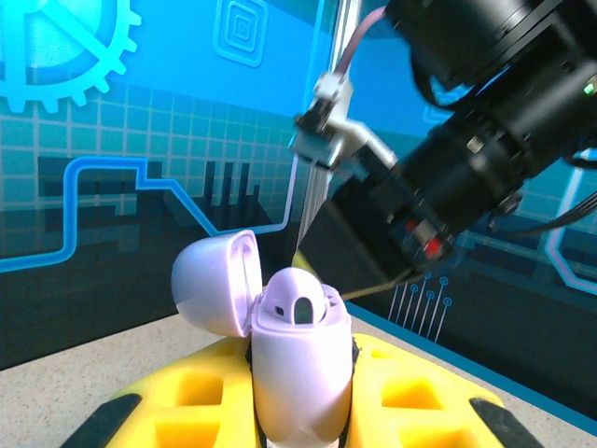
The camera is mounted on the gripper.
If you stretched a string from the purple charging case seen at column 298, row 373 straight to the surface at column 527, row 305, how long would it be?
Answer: 732mm
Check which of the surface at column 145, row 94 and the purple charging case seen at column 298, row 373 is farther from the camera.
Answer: the surface at column 145, row 94
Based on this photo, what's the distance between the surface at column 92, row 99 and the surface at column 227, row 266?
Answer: 532mm
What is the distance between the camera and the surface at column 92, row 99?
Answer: 491mm
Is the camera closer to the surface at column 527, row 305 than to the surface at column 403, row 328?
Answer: yes
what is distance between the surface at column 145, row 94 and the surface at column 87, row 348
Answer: 400mm
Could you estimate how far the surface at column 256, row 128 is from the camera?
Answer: 728mm
